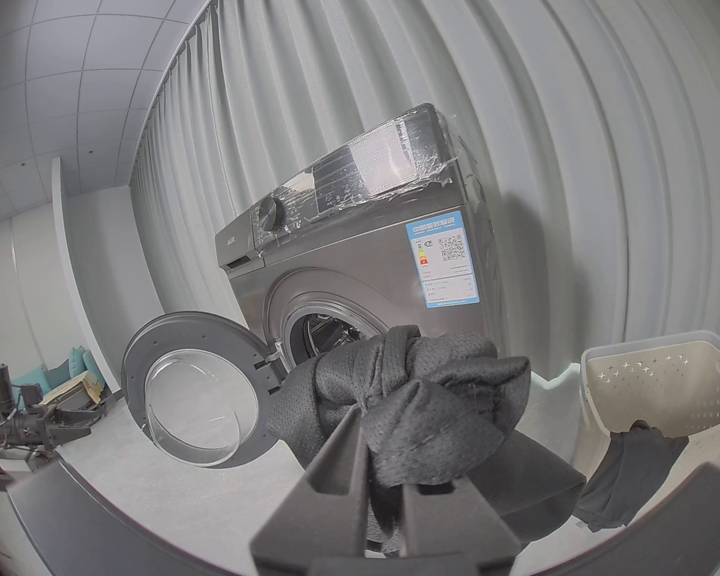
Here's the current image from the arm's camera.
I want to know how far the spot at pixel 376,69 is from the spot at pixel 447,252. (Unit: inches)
32.7 in
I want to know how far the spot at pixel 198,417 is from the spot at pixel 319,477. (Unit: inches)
26.3 in
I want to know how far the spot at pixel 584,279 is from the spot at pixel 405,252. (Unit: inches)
29.8 in
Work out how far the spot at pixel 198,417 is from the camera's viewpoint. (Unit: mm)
498 mm
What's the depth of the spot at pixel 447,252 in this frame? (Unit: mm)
254 mm
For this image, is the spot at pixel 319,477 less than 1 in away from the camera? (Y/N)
N
